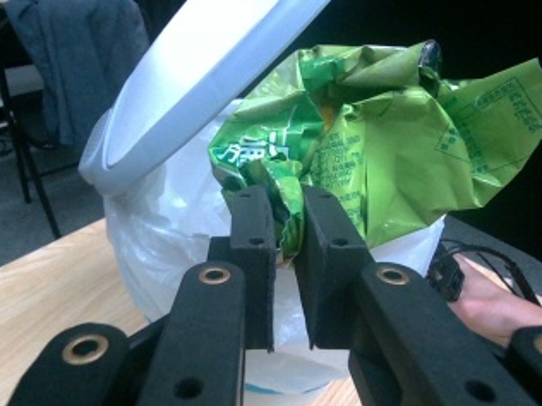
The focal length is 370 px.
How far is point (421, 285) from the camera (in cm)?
7.0
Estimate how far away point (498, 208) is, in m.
1.281
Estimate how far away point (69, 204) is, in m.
1.525
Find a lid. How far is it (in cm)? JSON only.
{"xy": [223, 38], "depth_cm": 15.2}
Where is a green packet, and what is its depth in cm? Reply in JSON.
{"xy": [354, 124], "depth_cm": 12.0}
